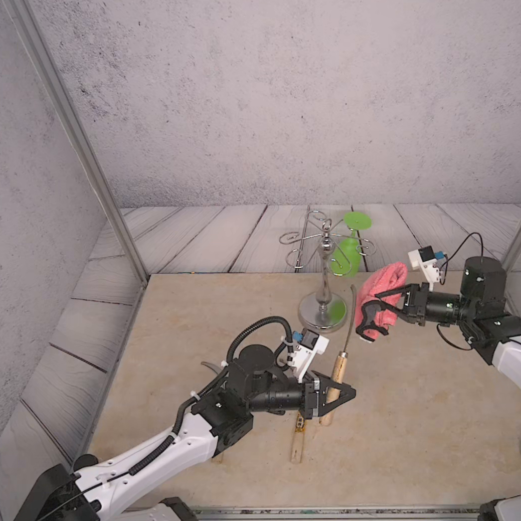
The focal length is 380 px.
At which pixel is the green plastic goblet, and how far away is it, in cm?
(349, 250), 100.7 cm
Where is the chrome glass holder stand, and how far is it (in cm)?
(324, 309), 111.4 cm
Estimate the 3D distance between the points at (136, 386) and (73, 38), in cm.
78.8
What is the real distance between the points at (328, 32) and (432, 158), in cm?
39.2
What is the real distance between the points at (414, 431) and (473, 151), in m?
0.71
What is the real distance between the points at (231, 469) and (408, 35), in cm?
99.9
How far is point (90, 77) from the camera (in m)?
0.83
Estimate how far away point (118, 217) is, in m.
1.08
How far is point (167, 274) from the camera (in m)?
1.27
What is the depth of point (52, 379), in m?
0.82
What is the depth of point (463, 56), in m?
0.80
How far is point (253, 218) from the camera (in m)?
1.11
